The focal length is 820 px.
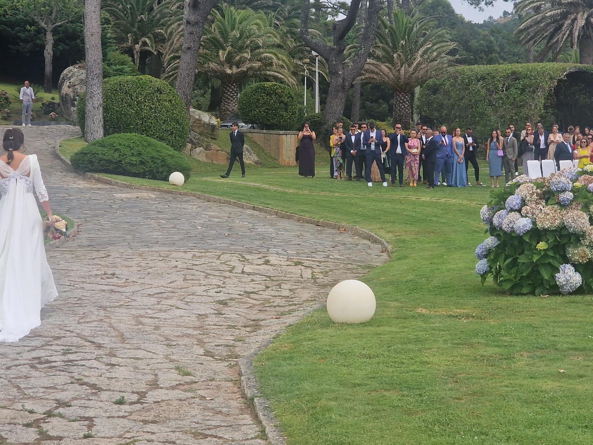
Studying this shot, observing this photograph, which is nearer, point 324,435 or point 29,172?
point 324,435

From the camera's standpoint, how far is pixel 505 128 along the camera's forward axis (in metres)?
36.8

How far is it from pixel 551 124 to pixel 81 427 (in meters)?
39.4

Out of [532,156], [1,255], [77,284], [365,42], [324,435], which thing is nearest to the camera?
[324,435]

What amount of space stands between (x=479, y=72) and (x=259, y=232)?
24578 mm

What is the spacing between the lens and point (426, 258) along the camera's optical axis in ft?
42.0

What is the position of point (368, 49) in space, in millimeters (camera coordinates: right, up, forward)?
(3227, 7807, 36959)

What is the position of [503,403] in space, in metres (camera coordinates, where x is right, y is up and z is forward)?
(1.33, -1.17, 5.31)

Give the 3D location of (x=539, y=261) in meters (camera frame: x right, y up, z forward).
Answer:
(2.60, -0.41, 8.82)

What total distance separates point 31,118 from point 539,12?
1138 inches

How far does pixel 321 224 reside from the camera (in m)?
17.3

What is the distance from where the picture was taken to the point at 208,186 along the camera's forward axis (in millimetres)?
22949

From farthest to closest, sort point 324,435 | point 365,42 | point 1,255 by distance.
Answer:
point 365,42, point 1,255, point 324,435

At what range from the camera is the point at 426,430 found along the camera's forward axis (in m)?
4.94

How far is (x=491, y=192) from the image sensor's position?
9.26 meters

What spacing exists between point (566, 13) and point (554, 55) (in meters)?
2.37

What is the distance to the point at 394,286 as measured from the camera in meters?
10.4

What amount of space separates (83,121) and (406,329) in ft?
78.2

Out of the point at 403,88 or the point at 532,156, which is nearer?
the point at 532,156

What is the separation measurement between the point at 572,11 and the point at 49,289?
3960cm

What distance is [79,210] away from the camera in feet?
58.0

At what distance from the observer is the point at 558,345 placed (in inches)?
263
